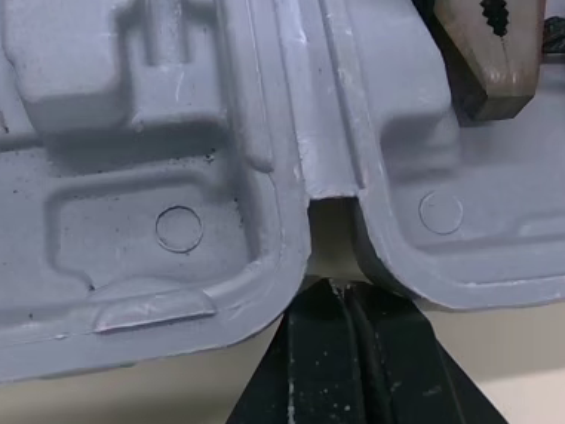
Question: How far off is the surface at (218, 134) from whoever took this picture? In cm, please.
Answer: about 10.0 cm

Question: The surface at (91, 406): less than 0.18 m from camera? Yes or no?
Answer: yes

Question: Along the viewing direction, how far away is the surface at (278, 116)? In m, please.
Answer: about 0.089 m

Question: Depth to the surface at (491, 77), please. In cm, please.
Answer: about 10.1 cm

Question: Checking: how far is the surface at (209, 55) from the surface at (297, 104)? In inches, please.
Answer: about 0.7 in

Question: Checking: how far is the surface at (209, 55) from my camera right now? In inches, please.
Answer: about 3.8 in

